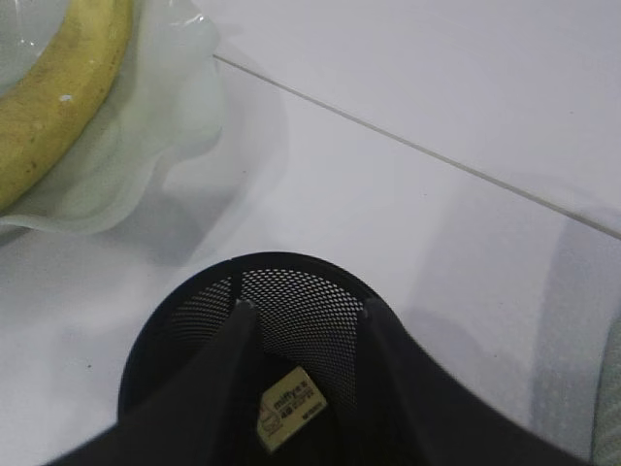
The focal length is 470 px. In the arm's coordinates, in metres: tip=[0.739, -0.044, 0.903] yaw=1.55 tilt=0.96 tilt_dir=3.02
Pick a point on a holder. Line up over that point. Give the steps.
Holder: at (291, 260)
Spot straight below the gripper: (271, 393)
Error right in the image ≈ -0.001 m
Error up in the image ≈ 0.026 m
Image right, in the arm's axes = (cos(yaw), sin(yaw)) = (cos(1.55), sin(1.55)) = (0.021, 1.000)
Image up, in the arm's axes = (-sin(yaw), cos(yaw)) = (-1.000, 0.021)
Move = error right × image right + error up × image up = -0.001 × (0.021, 1.000) + 0.026 × (-1.000, 0.021) = (-0.026, 0.000) m
New position = tip + move = (0.739, -0.044) + (-0.026, 0.000) = (0.713, -0.044) m
Distance to move = √((-0.026)² + 0.000²) = 0.026 m
Lined up to begin with (within 0.02 m)? 0.026 ≥ 0.02, so no
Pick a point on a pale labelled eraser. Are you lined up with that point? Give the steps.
Pale labelled eraser: at (288, 408)
Spot straight below the gripper: (271, 393)
Error right in the image ≈ 0.008 m
Error up in the image ≈ -0.006 m
Image right, in the arm's axes = (cos(yaw), sin(yaw)) = (cos(1.55), sin(1.55)) = (0.021, 1.000)
Image up, in the arm's axes = (-sin(yaw), cos(yaw)) = (-1.000, 0.021)
Move = error right × image right + error up × image up = 0.008 × (0.021, 1.000) + (-0.006) × (-1.000, 0.021) = (0.006, 0.008) m
New position = tip + move = (0.739, -0.044) + (0.006, 0.008) = (0.745, -0.036) m
Distance to move = √(0.006² + 0.008²) = 0.010 m
Lined up (within 0.02 m)? 0.010 < 0.02, so yes
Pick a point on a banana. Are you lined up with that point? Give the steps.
Banana: at (58, 107)
Spot straight below the gripper: (271, 393)
Error right in the image ≈ -0.120 m
Error up in the image ≈ 0.147 m
Image right, in the arm's axes = (cos(yaw), sin(yaw)) = (cos(1.55), sin(1.55)) = (0.021, 1.000)
Image up, in the arm's axes = (-sin(yaw), cos(yaw)) = (-1.000, 0.021)
Move = error right × image right + error up × image up = -0.120 × (0.021, 1.000) + 0.147 × (-1.000, 0.021) = (-0.150, -0.117) m
New position = tip + move = (0.739, -0.044) + (-0.150, -0.117) = (0.589, -0.161) m
Distance to move = √((-0.150)² + (-0.117)²) = 0.190 m
Lined up (within 0.02 m)? 0.190 ≥ 0.02, so no
